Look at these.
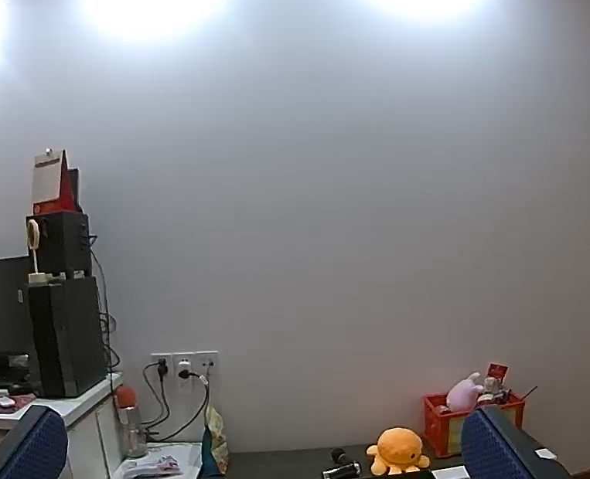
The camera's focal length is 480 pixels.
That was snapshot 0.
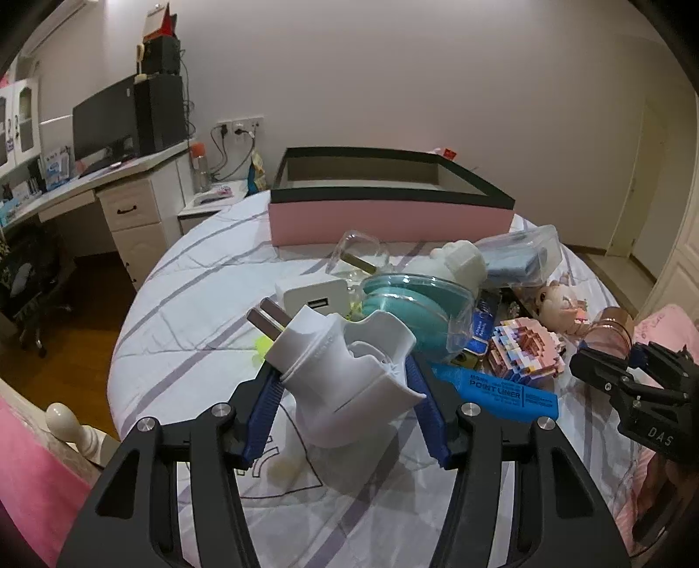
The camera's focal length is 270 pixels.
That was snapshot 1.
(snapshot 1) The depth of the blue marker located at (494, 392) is 0.12 metres.
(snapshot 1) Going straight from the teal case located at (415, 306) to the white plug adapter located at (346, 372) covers 0.06 metres.
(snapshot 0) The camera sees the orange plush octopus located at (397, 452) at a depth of 1.31 metres.
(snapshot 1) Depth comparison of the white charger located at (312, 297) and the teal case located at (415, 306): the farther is the white charger.
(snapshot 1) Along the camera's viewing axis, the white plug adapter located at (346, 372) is 0.09 metres out.
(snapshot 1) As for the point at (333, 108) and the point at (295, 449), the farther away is the point at (333, 108).
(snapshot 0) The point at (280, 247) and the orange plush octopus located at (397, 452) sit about 0.78 metres from each other.
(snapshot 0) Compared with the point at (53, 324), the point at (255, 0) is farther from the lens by 0.40 metres.
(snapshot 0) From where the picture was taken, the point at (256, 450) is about 1.59 metres away.
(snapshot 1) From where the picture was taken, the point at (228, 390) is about 0.14 metres away.
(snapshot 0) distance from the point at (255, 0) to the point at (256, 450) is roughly 1.68 metres
